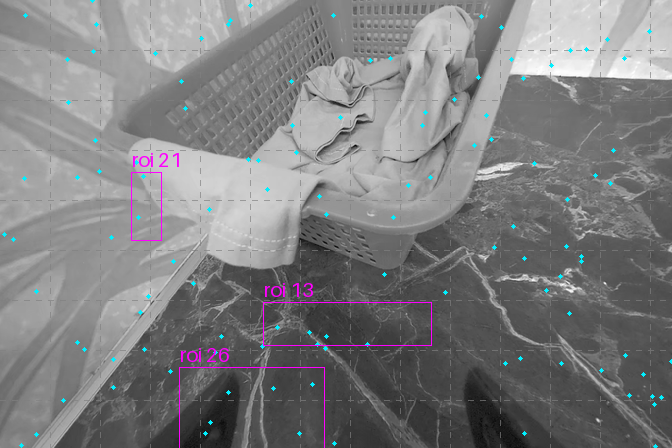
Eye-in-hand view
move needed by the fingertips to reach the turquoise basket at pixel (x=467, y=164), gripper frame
5.3 cm right, 6.1 cm up and 5.8 cm forward from the fingertips.
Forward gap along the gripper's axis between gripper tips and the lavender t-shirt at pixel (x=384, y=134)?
19.9 cm forward.
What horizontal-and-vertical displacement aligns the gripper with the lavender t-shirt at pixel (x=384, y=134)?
3.3 cm right and 5.5 cm up, then it's aligned.
